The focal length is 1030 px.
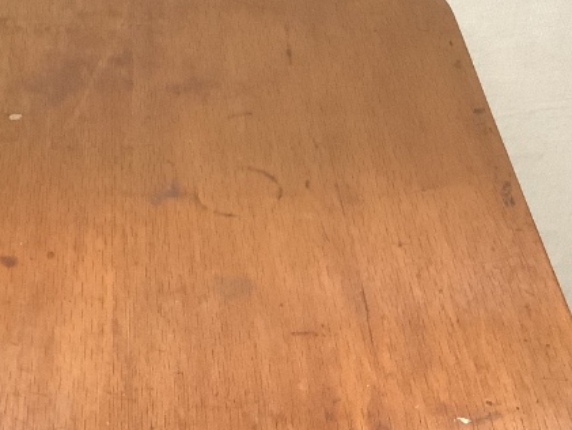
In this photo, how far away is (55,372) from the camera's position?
0.57 meters

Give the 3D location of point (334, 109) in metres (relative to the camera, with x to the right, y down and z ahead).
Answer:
(0.04, -0.08, 0.81)

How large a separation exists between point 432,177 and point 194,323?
223 mm

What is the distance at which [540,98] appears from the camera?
1.24m

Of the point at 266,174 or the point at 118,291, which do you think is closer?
the point at 118,291

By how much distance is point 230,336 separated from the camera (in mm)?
606

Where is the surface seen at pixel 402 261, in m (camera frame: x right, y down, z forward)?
(0.07, 0.03, 0.68)

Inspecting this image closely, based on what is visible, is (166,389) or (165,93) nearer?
(166,389)

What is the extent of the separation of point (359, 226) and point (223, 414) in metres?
0.19

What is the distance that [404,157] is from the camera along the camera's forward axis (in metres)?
0.77

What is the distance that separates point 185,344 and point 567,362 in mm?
217

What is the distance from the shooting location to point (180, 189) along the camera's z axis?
723 millimetres

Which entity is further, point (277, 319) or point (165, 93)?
point (165, 93)

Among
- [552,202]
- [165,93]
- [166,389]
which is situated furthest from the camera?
[552,202]

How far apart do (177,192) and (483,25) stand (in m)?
0.56

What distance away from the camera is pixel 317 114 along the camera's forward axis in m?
0.81

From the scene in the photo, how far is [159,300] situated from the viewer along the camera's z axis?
24.7 inches

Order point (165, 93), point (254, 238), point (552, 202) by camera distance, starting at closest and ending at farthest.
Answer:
point (254, 238), point (165, 93), point (552, 202)

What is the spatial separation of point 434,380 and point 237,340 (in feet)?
0.37

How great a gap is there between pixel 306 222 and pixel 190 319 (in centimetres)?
12

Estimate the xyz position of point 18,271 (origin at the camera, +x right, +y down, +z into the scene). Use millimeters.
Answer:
(-168, 35, 637)

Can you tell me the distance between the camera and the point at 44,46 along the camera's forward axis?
860 mm

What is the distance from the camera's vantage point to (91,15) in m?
0.91
